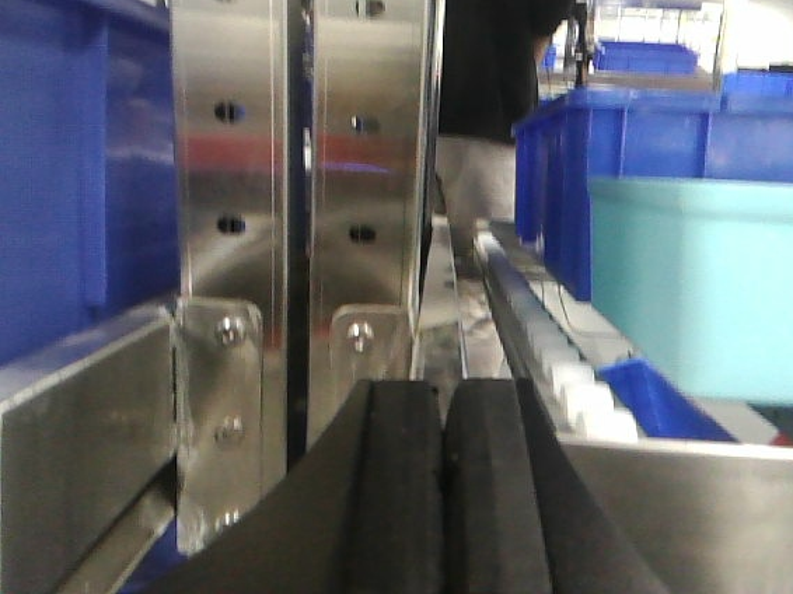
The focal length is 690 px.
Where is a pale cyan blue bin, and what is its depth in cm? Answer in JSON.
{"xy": [753, 289], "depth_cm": 35.3}
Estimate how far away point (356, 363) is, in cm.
32.6
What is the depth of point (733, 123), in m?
0.532
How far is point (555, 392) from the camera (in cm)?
33.4
